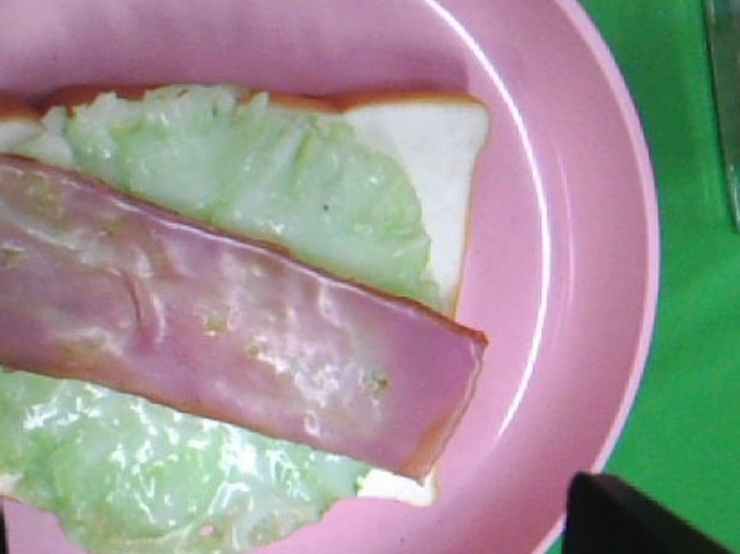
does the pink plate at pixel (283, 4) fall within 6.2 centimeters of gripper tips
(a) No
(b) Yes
a

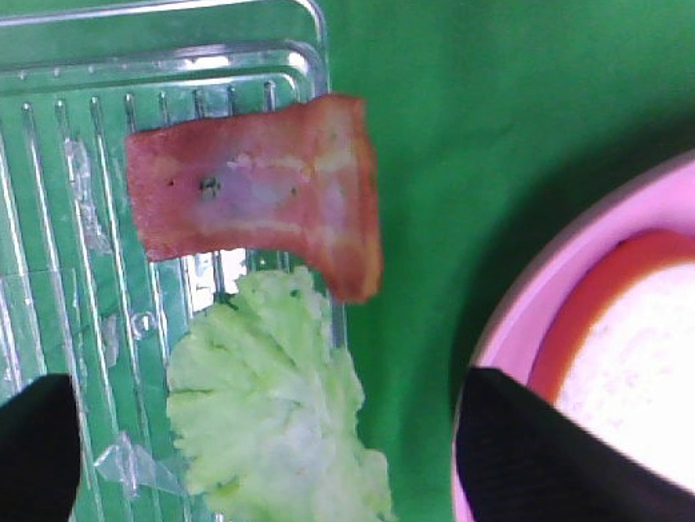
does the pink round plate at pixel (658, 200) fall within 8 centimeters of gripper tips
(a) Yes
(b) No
b

